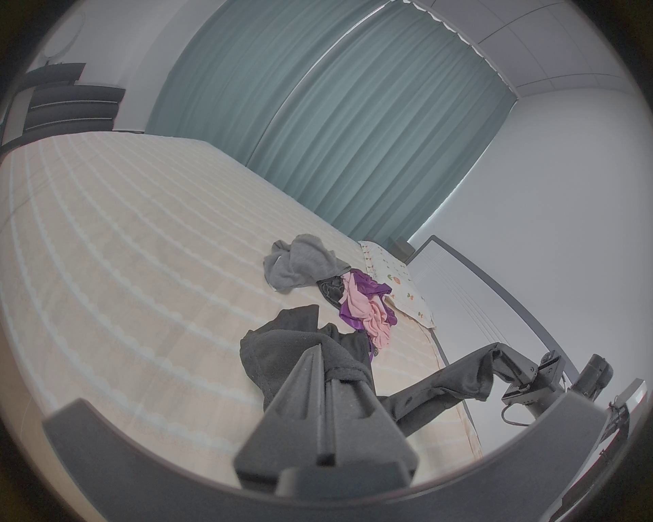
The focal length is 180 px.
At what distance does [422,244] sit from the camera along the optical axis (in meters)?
1.439

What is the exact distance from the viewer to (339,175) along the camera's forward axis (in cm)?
145.4

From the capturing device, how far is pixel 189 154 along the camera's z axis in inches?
27.94

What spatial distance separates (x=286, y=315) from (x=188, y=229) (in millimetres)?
337

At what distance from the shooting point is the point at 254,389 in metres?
0.227

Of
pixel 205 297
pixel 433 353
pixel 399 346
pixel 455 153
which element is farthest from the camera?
pixel 455 153

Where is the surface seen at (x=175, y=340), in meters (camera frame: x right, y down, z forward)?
(-0.229, 0.121, 0.202)

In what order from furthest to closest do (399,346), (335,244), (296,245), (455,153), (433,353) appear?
(455,153)
(335,244)
(433,353)
(399,346)
(296,245)

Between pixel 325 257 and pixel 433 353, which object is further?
pixel 433 353

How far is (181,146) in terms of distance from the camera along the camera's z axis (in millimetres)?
731

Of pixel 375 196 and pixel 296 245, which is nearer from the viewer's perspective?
pixel 296 245

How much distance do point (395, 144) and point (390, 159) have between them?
0.139m

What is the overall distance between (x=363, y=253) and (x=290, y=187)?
900 mm

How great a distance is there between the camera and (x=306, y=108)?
1201 mm

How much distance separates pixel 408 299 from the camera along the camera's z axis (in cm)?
84.0

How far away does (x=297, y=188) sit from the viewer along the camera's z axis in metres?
1.523

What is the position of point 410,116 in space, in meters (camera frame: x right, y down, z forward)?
(0.726, -1.256, 1.160)

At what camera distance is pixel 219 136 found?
1311 mm

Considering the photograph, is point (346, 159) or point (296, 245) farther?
point (346, 159)

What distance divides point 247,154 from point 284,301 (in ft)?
5.206

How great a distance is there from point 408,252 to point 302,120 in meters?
1.476

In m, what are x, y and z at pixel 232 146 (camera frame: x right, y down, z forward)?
(-0.885, -1.080, 1.361)

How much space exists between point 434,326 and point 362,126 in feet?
5.181
